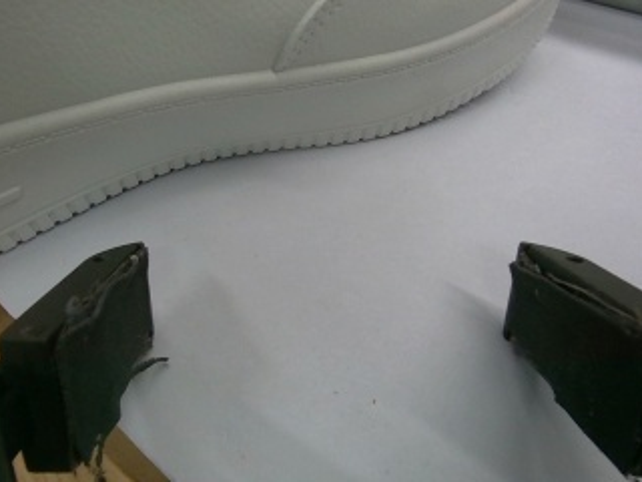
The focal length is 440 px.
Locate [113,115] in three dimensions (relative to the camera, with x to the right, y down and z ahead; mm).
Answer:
(-51, -31, 103)

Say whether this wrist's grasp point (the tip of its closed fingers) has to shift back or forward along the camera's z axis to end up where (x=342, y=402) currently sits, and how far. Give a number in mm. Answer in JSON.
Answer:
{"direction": "back", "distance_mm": 19}

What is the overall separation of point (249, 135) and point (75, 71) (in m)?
0.049

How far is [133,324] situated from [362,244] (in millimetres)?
63

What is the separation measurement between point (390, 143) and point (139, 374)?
10.2 centimetres

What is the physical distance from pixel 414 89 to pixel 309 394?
0.095 metres

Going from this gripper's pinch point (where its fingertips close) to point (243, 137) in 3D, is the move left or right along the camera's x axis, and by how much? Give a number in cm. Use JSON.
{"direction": "left", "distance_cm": 2.4}

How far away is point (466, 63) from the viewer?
0.140 metres

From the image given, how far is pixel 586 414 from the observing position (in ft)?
0.231

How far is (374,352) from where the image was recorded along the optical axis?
10.1 centimetres

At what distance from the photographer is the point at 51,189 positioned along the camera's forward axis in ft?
0.358

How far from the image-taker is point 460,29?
0.424 ft

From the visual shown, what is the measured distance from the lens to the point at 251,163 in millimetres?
137

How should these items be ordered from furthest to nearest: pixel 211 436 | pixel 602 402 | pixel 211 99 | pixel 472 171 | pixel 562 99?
pixel 562 99 → pixel 472 171 → pixel 211 99 → pixel 211 436 → pixel 602 402

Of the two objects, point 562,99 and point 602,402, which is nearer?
point 602,402

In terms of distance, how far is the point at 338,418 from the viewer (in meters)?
0.092

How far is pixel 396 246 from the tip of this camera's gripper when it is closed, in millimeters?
21

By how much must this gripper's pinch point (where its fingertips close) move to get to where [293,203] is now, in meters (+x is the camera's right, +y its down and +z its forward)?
(-0.009, -0.017, 0.015)

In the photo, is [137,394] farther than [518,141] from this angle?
No

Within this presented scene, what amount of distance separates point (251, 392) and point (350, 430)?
2.2cm

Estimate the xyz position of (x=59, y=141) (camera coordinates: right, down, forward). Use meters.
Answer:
(-0.064, -0.024, 0.102)

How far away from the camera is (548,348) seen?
0.078 meters

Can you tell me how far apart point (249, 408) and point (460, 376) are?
0.047 meters

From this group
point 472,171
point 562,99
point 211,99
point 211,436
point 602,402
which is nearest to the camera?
point 602,402

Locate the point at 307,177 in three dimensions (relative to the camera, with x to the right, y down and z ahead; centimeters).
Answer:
(-0.4, -1.9, 13.4)

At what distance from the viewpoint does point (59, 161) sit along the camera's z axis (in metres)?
0.106

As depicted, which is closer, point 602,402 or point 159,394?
point 602,402
